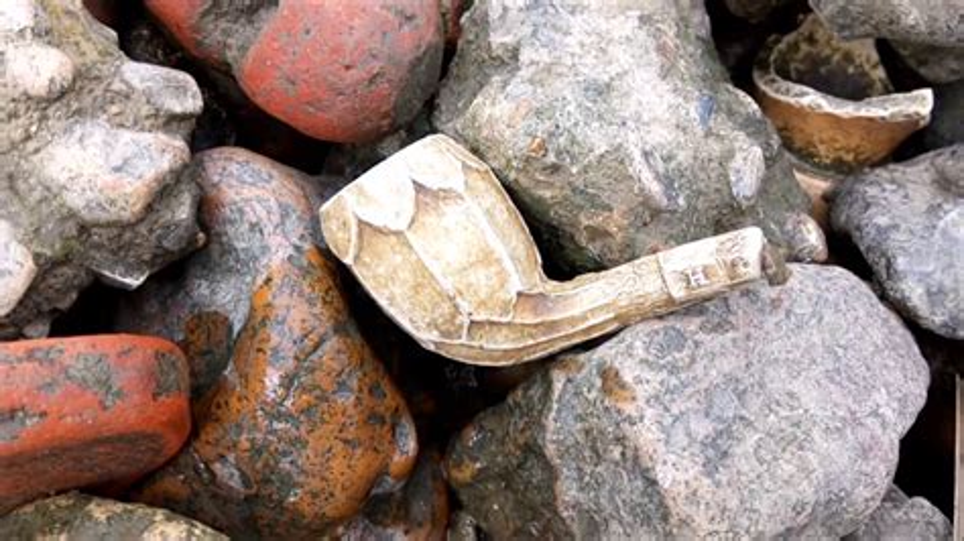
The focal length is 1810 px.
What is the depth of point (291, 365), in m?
0.286
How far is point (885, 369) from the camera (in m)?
0.300
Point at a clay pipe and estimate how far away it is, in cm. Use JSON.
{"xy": [495, 261], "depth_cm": 28.6}
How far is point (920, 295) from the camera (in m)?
0.310
